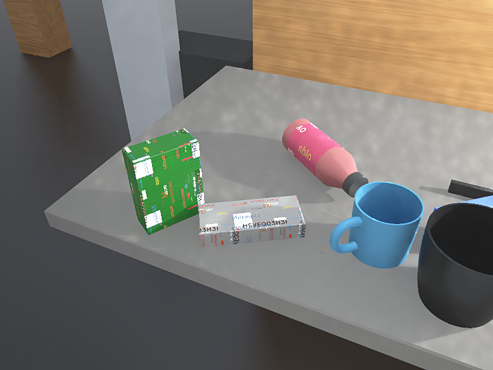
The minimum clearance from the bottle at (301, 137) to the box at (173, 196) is 5.9 in.
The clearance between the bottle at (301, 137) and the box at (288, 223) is 2.0 in.
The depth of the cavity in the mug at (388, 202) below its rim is 2.4 in.
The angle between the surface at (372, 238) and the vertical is 2°.
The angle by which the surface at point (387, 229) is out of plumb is 1°.
